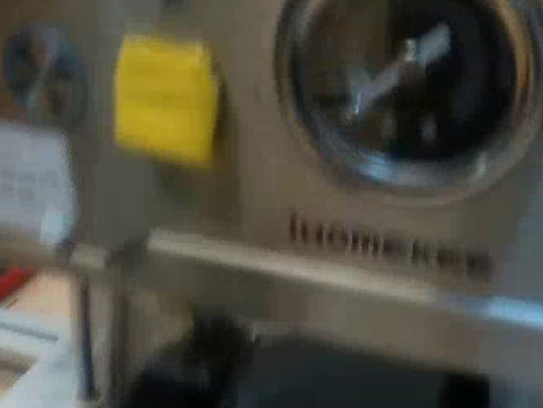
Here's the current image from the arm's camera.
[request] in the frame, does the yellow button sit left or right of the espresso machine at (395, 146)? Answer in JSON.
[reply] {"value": "left"}
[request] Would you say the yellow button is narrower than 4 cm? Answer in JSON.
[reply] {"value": true}
